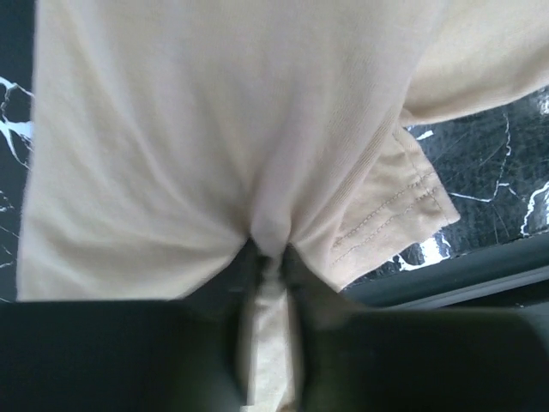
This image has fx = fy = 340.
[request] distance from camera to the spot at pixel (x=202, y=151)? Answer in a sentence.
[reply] It's about 12.8 cm away.
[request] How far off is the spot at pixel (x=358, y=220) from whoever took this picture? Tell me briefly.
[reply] Estimated at 14.1 cm.
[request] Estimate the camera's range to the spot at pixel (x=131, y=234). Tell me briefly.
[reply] About 14.3 cm.
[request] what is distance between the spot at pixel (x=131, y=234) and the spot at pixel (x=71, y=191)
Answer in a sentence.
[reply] I'd say 3.0 cm.
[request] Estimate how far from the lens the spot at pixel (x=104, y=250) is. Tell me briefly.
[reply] About 14.8 cm.
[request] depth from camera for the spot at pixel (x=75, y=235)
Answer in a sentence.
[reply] It's 14.5 cm away.
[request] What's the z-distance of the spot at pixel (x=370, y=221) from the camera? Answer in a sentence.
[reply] The depth is 14.0 cm.
